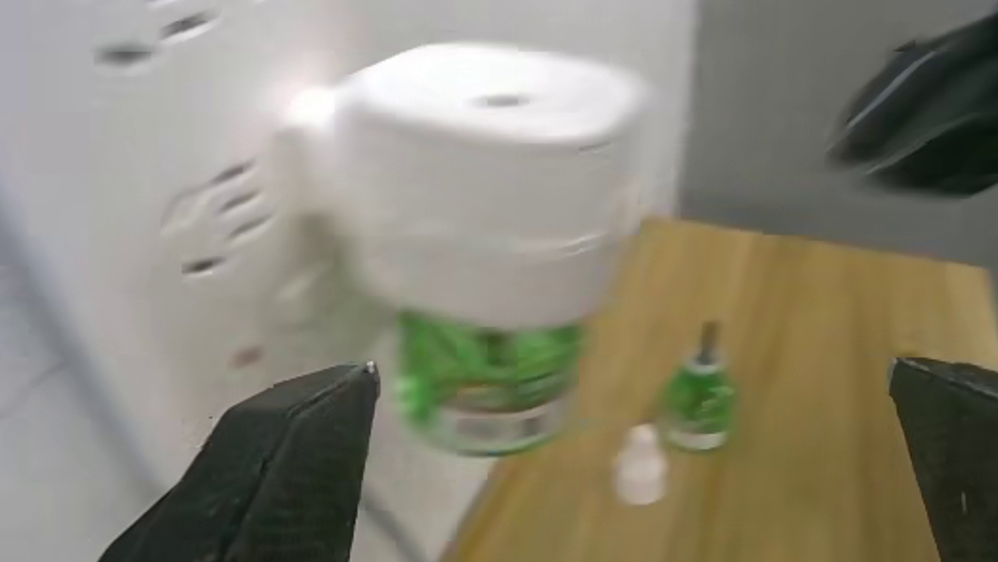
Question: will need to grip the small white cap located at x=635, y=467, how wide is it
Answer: ~2.8 cm

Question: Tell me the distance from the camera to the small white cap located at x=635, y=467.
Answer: ~38.2 cm

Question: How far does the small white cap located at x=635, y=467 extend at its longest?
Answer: ~4.2 cm

